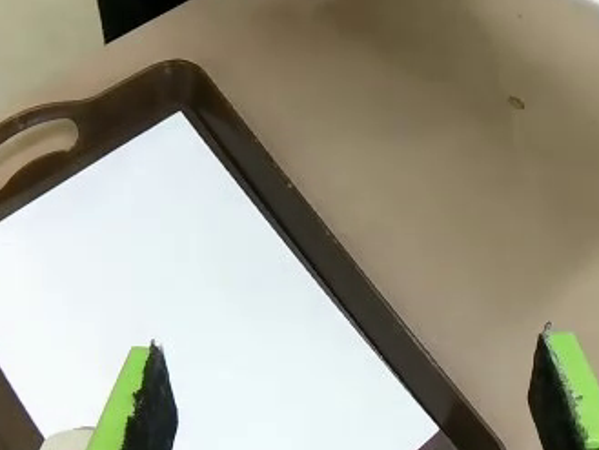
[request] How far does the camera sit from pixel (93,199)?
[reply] 0.459 meters
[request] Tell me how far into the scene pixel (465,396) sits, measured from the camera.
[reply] 0.414 meters
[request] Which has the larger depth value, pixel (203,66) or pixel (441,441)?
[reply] Pixel (203,66)
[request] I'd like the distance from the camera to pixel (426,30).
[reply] 0.547 meters
